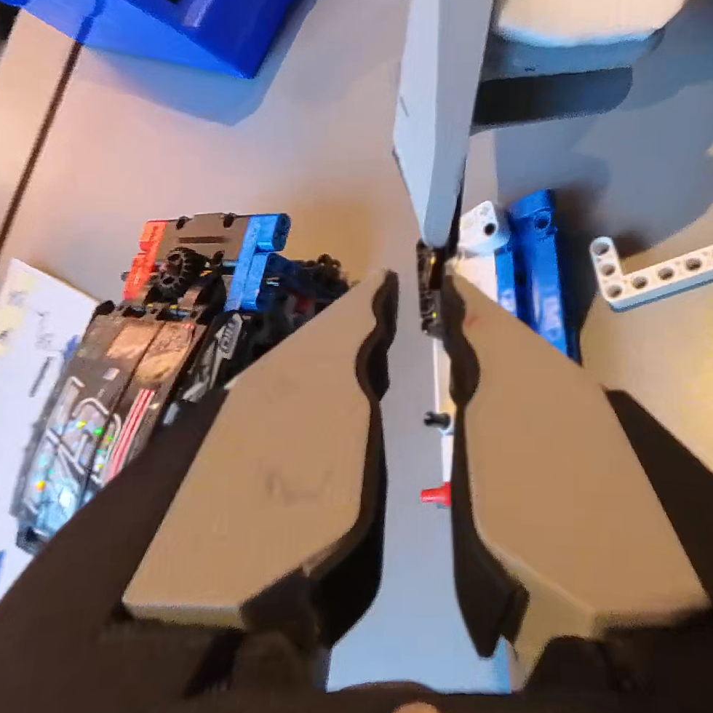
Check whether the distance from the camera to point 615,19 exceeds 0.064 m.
yes

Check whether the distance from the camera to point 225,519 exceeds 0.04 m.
yes

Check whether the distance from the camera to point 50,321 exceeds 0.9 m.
no

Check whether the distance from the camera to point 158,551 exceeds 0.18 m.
no

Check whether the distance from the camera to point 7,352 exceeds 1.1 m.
no

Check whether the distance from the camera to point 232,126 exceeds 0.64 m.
no

